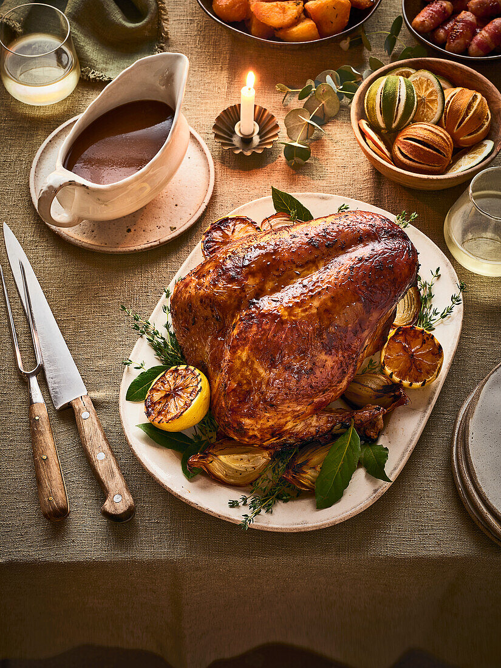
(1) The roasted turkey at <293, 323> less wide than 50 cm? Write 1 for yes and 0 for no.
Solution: 1
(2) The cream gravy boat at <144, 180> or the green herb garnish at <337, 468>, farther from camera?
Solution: The cream gravy boat is further away.
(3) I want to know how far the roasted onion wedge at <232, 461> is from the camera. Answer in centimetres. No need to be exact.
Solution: Somewhere near 77 cm.
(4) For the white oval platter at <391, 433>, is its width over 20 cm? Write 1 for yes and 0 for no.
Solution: 1
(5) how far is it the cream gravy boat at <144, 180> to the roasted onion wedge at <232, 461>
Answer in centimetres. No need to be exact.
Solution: It's about 33 cm.
